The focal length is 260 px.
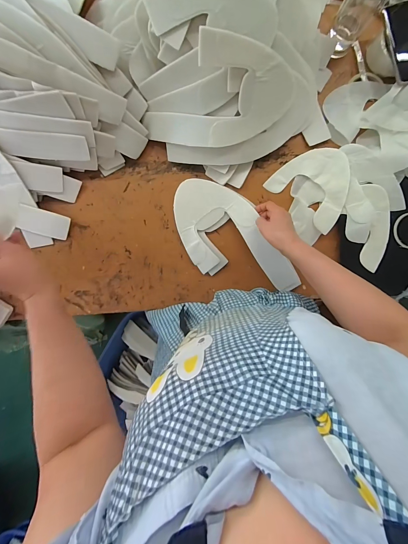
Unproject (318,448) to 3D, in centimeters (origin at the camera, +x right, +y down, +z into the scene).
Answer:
(7.9, 11.6, 18.9)

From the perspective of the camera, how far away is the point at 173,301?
637 mm

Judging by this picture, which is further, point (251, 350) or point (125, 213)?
point (125, 213)

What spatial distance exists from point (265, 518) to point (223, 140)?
525 mm

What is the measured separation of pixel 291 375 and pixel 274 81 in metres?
0.481

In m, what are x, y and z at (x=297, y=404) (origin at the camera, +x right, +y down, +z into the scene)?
(0.072, 0.096, 0.206)

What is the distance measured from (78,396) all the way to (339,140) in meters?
0.683

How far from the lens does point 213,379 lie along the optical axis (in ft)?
0.793

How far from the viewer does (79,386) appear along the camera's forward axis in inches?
15.74

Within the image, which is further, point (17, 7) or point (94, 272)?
point (94, 272)

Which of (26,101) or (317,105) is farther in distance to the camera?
(317,105)

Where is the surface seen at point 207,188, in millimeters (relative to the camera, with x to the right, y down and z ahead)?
(11, -196, 559)

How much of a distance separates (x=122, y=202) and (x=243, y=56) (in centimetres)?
39.1

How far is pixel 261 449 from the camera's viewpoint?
7.61 inches

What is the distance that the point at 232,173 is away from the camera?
1.811ft

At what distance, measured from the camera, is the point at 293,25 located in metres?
0.389

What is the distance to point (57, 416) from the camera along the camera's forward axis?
38.2 cm

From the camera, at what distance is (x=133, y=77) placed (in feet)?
1.557

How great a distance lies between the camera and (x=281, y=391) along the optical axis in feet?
0.707

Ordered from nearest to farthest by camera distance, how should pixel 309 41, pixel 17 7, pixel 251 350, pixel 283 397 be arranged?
1. pixel 283 397
2. pixel 251 350
3. pixel 17 7
4. pixel 309 41

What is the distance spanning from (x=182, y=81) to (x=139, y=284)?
447 millimetres

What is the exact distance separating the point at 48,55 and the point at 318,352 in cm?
62.3

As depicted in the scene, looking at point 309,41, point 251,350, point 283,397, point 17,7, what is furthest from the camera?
point 309,41
